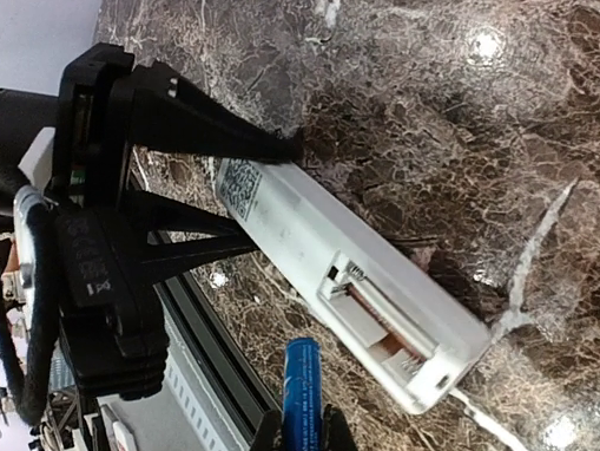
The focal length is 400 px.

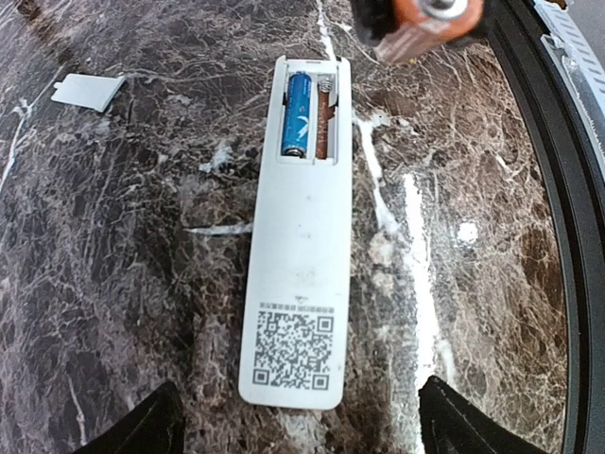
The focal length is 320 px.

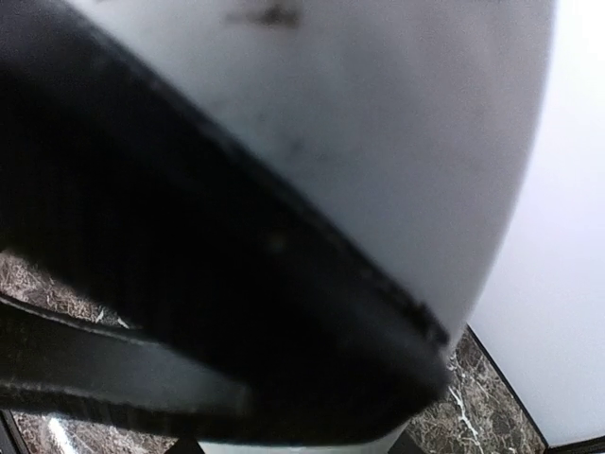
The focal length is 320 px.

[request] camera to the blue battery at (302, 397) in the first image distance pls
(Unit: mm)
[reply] Approx. 97 mm.
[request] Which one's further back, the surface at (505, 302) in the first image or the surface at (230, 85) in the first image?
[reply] The surface at (230, 85) in the first image.
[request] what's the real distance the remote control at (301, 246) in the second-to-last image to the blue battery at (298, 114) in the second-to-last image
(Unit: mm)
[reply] Approx. 57 mm.
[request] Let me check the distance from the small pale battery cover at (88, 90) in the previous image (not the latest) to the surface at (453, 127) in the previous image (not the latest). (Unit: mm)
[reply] Approx. 220 mm.
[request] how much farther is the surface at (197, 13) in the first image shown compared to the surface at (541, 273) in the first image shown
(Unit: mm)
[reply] Approx. 147 mm.
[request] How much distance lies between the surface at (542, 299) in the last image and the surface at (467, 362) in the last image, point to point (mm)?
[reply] Approx. 186 mm.
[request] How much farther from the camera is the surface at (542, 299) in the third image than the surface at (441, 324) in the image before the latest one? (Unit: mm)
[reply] 340 mm.
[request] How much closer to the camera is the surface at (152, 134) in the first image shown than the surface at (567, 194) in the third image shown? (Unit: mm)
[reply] 245 mm.
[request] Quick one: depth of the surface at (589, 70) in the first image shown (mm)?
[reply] Approx. 92 mm.
